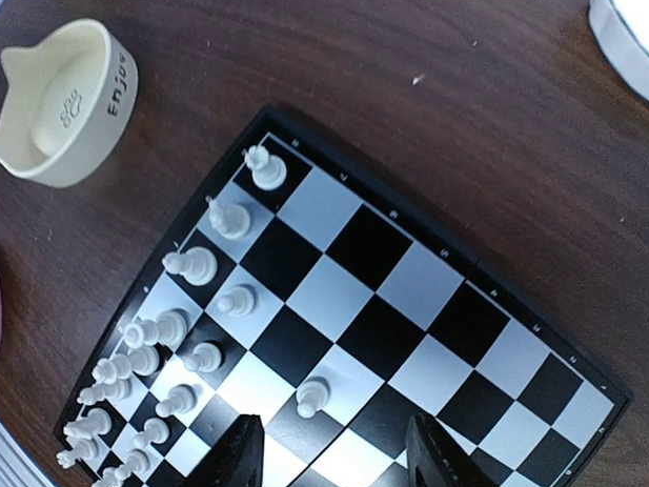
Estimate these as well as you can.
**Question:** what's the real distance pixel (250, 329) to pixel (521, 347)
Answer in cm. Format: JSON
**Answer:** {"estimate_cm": 13.9}

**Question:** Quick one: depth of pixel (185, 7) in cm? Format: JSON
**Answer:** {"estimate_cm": 22.4}

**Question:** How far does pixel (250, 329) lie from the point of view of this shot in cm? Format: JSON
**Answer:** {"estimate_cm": 17.5}

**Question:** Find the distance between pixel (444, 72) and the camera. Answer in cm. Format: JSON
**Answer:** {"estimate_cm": 19.5}

